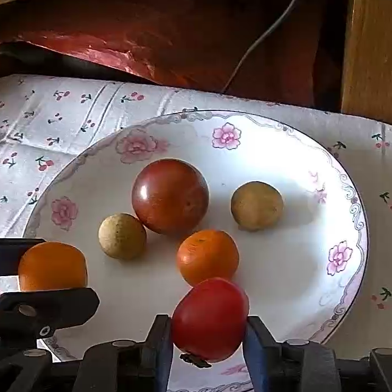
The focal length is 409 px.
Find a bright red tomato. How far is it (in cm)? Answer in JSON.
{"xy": [210, 319], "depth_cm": 14.3}
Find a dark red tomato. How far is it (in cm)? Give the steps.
Pixel: (169, 197)
Opposite edges: (135, 179), (204, 214)
Size in pixels = sqrt((204 - 135)^2 + (214 - 179)^2) = 77 px
Physical size ≈ 4.2 cm
Distance = focal length * physical size / size in pixels = 409 * 4.2 / 77 = 22.3 cm
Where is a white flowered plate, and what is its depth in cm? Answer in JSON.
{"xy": [341, 192], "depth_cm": 20.8}
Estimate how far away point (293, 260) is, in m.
0.211
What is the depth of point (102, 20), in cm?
33.7
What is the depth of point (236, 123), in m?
0.255
